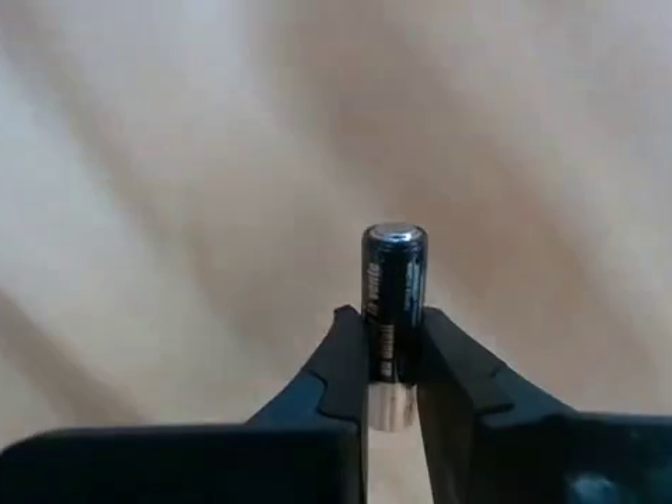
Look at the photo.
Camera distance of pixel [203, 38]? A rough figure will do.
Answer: 12 centimeters.
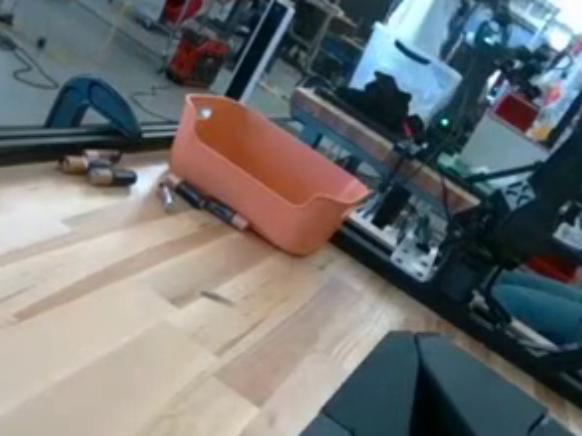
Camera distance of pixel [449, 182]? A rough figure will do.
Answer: 178 centimeters.
